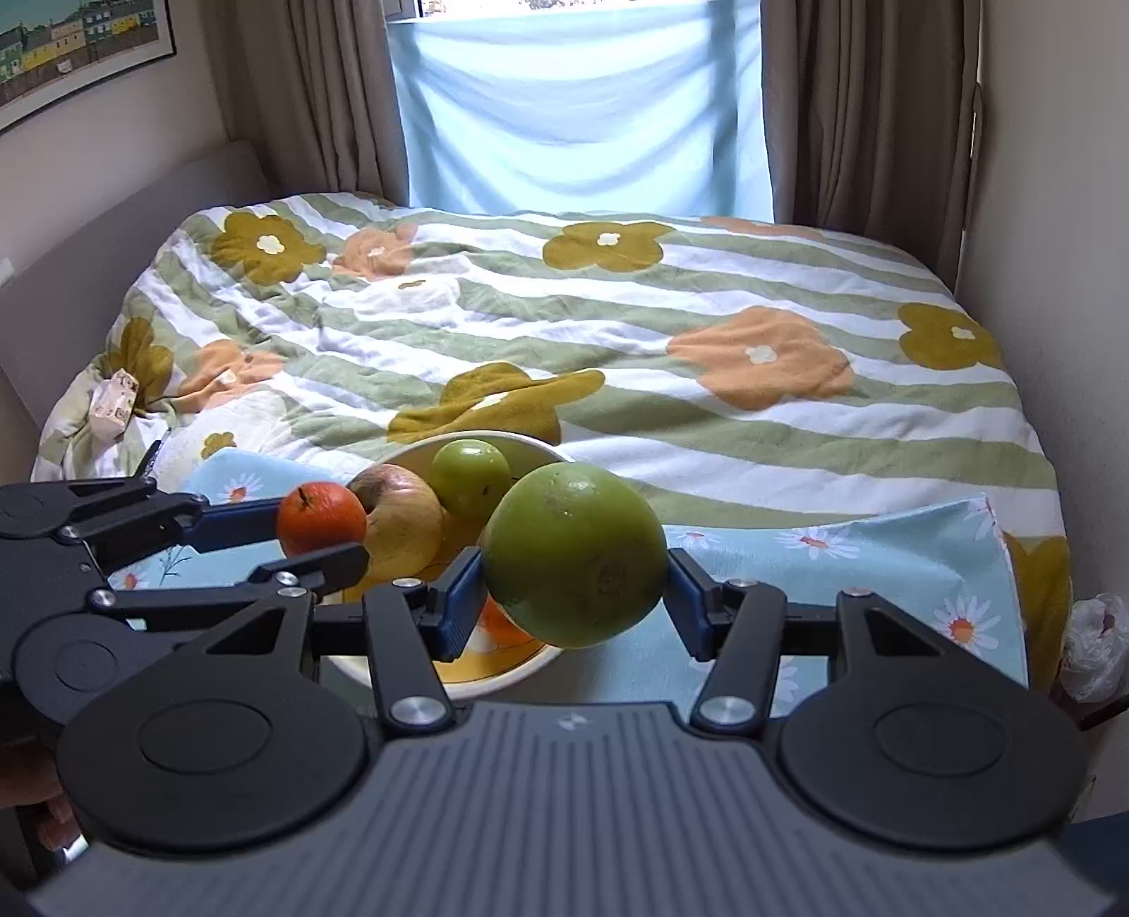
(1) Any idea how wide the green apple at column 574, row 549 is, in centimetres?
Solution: Approximately 4 cm.
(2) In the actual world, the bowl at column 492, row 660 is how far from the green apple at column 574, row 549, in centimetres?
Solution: Approximately 20 cm.
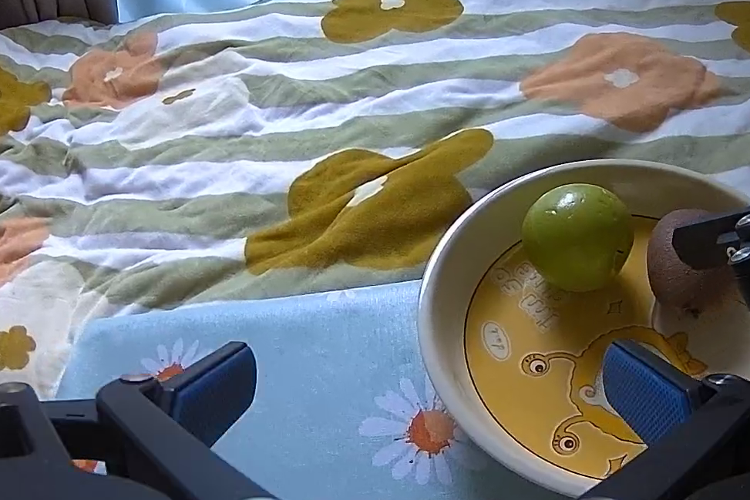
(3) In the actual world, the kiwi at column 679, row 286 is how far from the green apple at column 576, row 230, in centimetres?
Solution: Approximately 6 cm.
